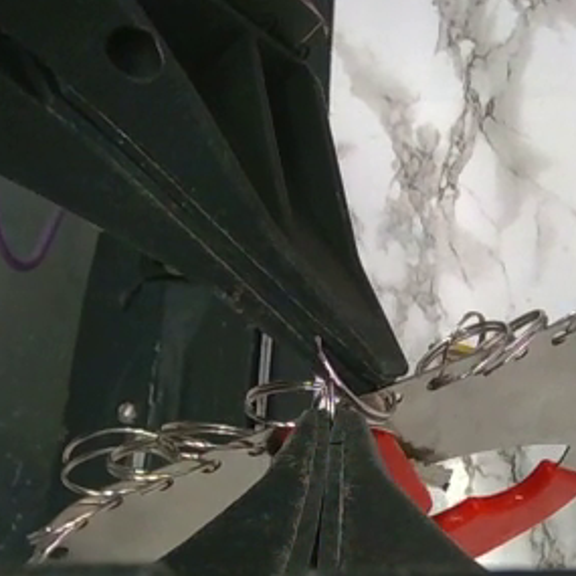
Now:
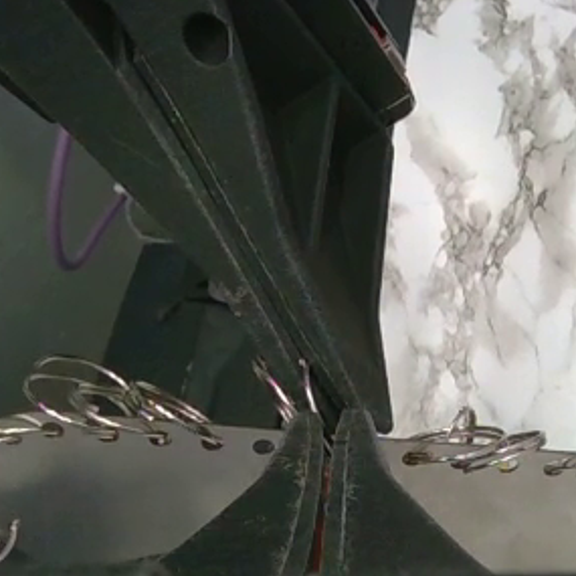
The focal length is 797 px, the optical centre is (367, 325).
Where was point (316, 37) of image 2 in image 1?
moved
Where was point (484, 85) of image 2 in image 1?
[417, 2]
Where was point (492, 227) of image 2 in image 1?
[442, 147]
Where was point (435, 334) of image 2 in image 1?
[397, 268]
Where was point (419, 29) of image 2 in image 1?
out of view
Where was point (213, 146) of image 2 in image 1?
moved
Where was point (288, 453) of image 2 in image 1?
on the gripper
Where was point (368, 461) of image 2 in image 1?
on the gripper
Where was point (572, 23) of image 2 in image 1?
out of view
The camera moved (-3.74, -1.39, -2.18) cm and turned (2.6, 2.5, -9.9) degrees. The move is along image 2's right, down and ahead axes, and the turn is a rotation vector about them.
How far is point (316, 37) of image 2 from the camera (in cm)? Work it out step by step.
Match in image 1: it moved, so can't triangulate
Depth ~ 17.4 cm
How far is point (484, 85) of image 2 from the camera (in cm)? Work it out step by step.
Match in image 1: (417, 2)
Lens distortion: small
With the camera's turn undone = (417, 2) rotated by (-2.6, -2.5, 9.9) degrees = (432, 54)
Parallax in x = 432 - 484 = -52 px
Pixels from centre = 432 - 367 = 65 px
Depth = (focal length * move right - pixels from centre * move ahead) / parallax = (797 * (-3.74) - 65 * (-2.18)) / (-52) = (-2980.78 - (-141.7)) / (-52) = -2839.08 / (-52) = 54.6 cm
